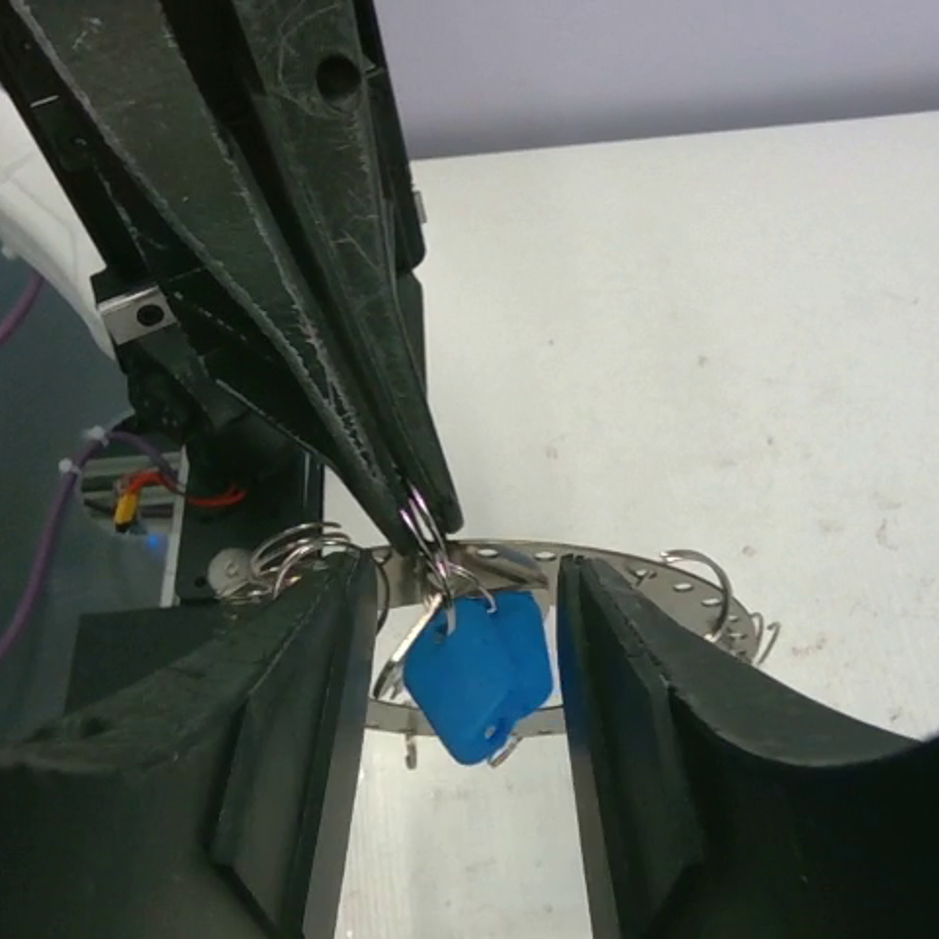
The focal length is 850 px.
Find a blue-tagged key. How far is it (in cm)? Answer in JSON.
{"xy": [478, 666], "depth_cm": 14.5}
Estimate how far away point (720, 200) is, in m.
0.625
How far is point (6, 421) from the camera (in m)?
0.549
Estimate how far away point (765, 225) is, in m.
0.609
